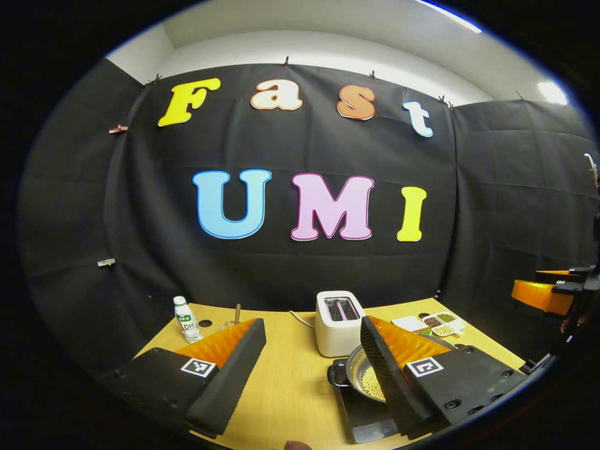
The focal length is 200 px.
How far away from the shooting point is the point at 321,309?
0.530 meters

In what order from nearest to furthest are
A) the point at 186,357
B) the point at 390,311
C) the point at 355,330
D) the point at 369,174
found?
the point at 186,357
the point at 355,330
the point at 390,311
the point at 369,174

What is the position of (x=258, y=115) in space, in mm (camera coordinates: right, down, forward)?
(-196, -554, 766)

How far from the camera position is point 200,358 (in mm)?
74

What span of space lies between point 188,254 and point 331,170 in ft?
2.477

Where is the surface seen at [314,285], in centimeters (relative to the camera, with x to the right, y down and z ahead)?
(6.1, 31.2, 88.7)

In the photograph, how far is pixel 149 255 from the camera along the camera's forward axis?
0.752 metres

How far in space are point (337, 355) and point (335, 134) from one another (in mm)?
951

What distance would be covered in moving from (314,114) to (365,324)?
93.5cm

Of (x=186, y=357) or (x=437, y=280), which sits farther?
(x=437, y=280)

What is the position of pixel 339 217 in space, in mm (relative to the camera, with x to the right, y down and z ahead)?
(166, -38, 858)

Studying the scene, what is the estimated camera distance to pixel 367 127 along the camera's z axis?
0.821 meters

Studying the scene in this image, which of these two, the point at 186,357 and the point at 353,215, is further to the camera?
the point at 353,215

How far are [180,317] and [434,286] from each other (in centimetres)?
126.1

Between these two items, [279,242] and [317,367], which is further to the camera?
[279,242]

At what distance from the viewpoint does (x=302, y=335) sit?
606mm

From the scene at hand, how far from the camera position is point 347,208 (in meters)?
0.855

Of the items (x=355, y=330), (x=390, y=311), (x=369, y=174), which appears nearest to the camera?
(x=355, y=330)

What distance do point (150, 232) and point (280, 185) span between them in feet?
2.169

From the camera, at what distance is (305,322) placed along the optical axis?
2.262ft

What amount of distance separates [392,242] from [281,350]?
721 millimetres

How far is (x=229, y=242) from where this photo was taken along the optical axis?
2.704 feet

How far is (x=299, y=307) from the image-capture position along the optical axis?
0.896 meters
